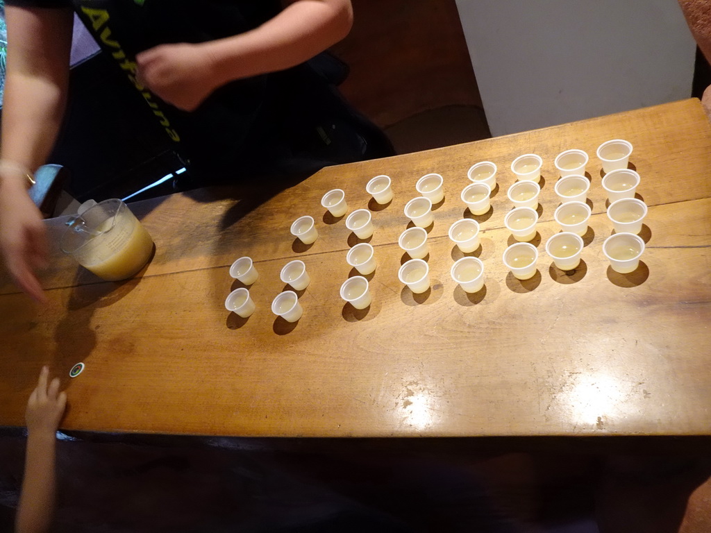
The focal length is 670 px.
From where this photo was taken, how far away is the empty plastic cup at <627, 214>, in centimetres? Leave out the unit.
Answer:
90.5
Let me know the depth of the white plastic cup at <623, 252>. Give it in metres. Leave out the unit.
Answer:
0.873
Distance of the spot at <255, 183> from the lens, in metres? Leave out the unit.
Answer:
1.263
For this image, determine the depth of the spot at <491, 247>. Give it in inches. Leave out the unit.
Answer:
37.8
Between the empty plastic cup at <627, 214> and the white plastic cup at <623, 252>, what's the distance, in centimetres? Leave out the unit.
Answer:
6.2
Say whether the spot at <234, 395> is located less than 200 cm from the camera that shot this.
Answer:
yes
